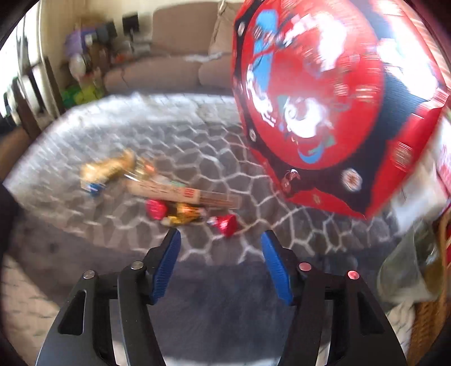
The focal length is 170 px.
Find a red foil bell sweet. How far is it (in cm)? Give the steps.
Position in the image: (226, 224)
Opposite edges: (218, 229), (231, 214)
Size in pixels = √((231 − 218)² + (229 − 214)²) = 20 px
Physical size ≈ 1.8 cm
Distance = focal length × physical size / size in pixels = 170 × 1.8 / 20 = 15.3 cm
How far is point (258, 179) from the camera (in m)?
0.209
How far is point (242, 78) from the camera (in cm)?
19.4
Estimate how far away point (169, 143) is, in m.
0.251
